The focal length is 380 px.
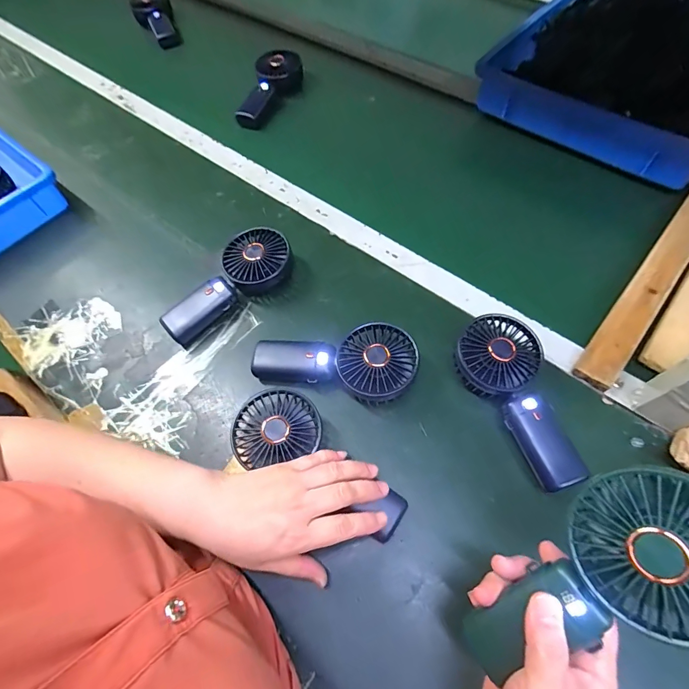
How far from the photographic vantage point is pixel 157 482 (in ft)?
0.995

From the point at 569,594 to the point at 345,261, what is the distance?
0.423m

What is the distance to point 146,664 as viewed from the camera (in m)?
0.182

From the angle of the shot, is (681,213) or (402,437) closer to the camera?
(402,437)

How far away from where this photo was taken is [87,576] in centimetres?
20.0

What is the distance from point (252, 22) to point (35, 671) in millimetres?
1265

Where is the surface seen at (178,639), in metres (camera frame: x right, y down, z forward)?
(-0.086, 0.152, 0.198)

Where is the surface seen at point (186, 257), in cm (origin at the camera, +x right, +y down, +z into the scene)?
(-24.8, -13.7, 60.2)

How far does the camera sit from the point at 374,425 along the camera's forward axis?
0.412 m

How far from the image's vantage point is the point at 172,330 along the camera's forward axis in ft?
1.514

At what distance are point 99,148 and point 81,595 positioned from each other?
76.7 cm

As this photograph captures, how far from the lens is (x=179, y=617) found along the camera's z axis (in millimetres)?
208

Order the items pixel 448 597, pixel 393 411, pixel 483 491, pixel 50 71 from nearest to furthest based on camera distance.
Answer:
pixel 448 597 → pixel 483 491 → pixel 393 411 → pixel 50 71

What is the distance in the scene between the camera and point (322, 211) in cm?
58.1

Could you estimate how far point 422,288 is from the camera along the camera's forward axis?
1.657ft

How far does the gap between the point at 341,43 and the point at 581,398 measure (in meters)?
0.821

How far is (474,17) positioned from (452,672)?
1.555 metres

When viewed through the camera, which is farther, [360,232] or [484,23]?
[484,23]

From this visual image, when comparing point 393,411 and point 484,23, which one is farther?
point 484,23

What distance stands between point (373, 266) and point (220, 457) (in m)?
0.308

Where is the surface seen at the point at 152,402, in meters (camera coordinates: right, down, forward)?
(-0.222, 0.066, 0.442)

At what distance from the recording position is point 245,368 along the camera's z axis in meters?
0.464

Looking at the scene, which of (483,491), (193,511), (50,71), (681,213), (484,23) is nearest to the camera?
(193,511)
